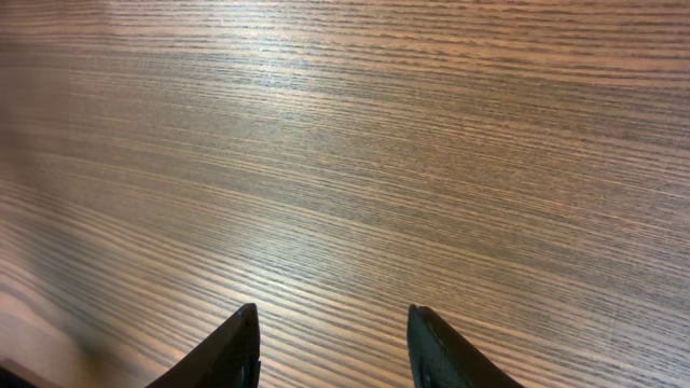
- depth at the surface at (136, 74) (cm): 23
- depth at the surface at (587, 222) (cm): 15
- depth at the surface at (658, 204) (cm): 14
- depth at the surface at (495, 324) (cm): 17
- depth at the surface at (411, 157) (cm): 17
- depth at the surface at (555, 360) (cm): 17
